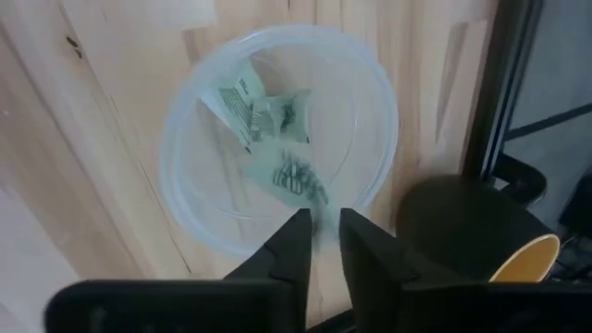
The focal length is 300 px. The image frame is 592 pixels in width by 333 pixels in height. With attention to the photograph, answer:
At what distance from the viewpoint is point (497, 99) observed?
0.903 feet

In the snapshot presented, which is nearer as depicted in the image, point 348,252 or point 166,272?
point 348,252

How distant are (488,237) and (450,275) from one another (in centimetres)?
20.1

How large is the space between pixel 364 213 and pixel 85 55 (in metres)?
0.242

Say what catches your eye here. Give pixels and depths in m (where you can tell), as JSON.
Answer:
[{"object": "clear cup", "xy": [277, 139]}, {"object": "dark mug", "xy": [467, 235], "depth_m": 0.235}]

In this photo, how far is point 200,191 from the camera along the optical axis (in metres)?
0.209

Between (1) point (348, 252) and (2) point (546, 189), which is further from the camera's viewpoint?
(2) point (546, 189)

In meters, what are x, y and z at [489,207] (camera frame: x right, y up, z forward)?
(0.157, -0.032, 0.243)

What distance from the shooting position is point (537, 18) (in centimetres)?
24.6

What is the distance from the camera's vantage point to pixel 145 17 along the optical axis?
0.155m

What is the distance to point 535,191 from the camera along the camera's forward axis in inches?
12.80

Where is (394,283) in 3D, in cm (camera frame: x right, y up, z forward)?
(2.0, -2.3, 6.0)

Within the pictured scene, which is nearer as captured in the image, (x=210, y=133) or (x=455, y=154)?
(x=210, y=133)

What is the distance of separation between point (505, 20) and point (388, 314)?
0.919ft

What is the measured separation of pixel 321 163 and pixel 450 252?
0.418 ft

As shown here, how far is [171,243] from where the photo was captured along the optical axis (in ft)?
0.719

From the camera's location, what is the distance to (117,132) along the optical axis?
173mm

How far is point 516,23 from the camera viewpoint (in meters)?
0.240
